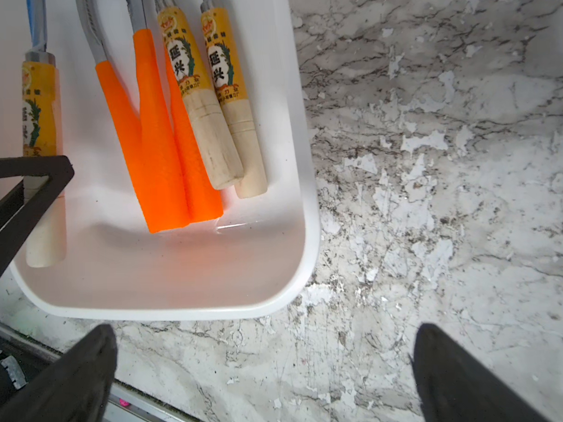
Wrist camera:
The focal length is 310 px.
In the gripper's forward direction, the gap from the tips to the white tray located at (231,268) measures 10.3 cm.
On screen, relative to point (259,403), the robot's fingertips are higher.
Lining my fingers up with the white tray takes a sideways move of 1.9 cm to the left.
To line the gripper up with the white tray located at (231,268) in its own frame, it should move 1.9 cm to the left and 6.9 cm down.
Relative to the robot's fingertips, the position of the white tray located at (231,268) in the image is higher.
